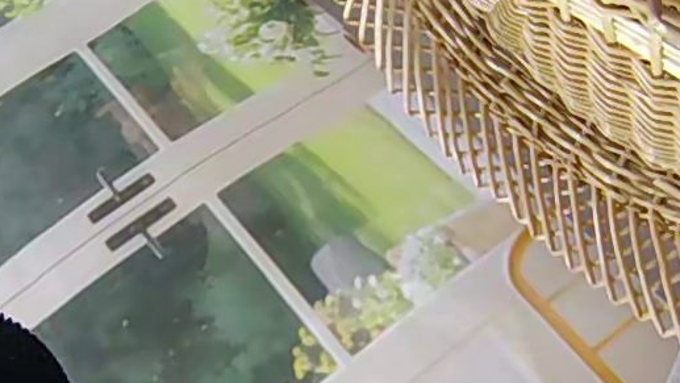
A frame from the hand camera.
Input: Distance of point (x=37, y=232) from the lens?
Output: 71.8cm
Input: Which is farther away in this picture, point (x=34, y=44) or point (x=528, y=71)?
Output: point (x=34, y=44)
Input: Tell me the distance between point (x=142, y=5) and point (x=36, y=262).
Output: 32.4cm
Input: Need the camera-distance difference: point (x=142, y=5) minus point (x=618, y=86).
Output: 49.9cm
